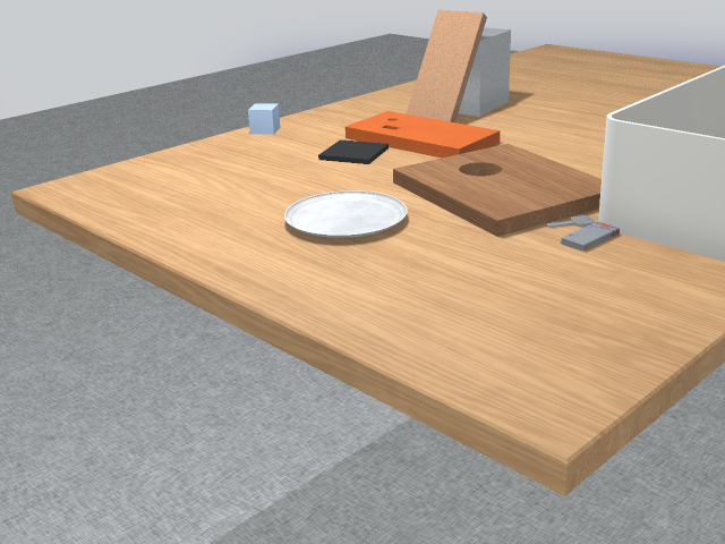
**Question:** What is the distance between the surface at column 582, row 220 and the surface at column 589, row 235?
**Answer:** 5.0 cm

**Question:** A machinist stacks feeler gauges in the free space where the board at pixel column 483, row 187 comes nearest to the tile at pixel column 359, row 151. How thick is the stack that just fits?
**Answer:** 7.9 cm

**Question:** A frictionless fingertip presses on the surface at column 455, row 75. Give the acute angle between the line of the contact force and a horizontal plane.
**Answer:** 34 deg

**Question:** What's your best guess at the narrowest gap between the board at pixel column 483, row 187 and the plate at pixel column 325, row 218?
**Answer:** 3.9 cm

